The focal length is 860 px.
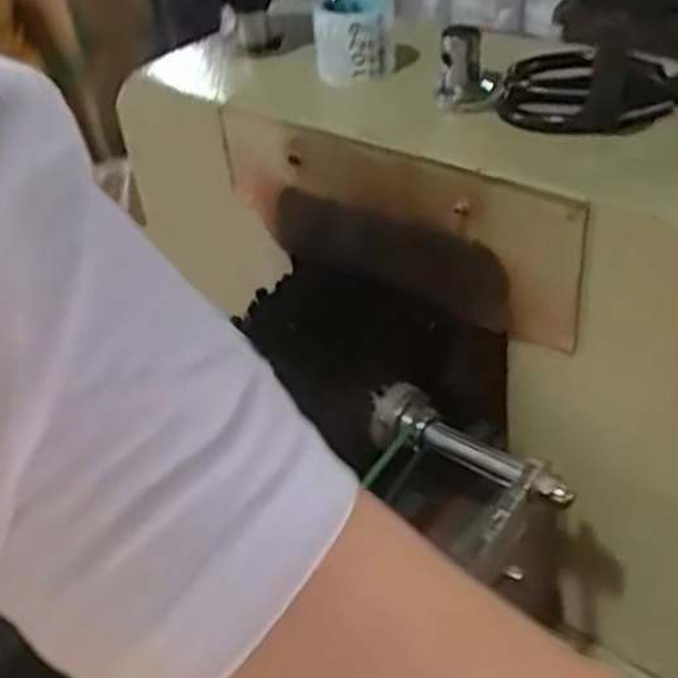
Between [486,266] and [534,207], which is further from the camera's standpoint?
[486,266]

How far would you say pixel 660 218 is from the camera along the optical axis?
0.49 meters

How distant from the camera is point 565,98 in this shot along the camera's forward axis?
0.56 m

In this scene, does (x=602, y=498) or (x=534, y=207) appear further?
(x=602, y=498)

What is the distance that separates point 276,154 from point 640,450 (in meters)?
0.36

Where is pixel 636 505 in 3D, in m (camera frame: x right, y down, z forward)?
(0.239, 0.134, 0.690)

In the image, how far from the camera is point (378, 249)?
2.039ft

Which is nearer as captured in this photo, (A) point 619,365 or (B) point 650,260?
(B) point 650,260

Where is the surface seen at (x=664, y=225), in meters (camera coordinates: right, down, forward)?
(0.187, -0.065, 0.494)

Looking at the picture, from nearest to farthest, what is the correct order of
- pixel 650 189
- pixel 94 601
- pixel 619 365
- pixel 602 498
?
pixel 94 601, pixel 650 189, pixel 619 365, pixel 602 498

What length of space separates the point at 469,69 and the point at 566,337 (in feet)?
0.74

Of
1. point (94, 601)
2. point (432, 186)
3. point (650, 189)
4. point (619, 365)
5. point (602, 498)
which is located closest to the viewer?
point (94, 601)

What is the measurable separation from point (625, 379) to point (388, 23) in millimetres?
320

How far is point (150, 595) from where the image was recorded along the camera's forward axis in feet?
0.57

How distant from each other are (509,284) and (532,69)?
16.0 cm

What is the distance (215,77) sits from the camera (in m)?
0.81

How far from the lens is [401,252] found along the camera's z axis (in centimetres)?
60.7

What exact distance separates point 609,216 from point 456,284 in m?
0.12

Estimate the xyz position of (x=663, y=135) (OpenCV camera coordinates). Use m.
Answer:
(0.199, -0.125, 0.530)

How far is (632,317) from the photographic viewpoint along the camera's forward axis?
1.906ft

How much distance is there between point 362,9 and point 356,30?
1.8cm

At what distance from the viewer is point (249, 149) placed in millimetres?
660

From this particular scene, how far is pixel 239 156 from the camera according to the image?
0.68 m
